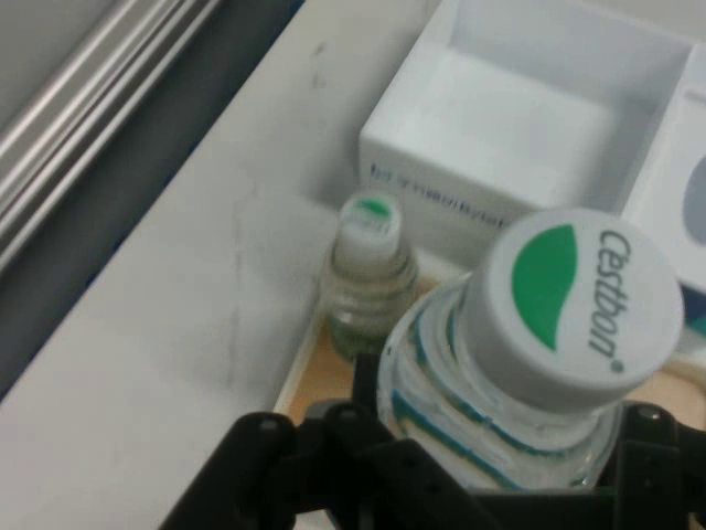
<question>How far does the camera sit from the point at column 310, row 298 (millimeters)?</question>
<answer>Approximately 514 mm.</answer>
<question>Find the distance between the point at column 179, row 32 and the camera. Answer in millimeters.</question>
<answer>I'd estimate 612 mm.</answer>
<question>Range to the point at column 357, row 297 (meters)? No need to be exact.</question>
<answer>That's 0.38 m.</answer>
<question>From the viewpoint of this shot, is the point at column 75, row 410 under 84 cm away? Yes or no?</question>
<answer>yes</answer>
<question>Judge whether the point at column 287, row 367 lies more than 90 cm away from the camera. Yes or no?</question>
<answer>no</answer>
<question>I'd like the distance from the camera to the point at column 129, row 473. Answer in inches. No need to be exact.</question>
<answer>That's 18 in.</answer>
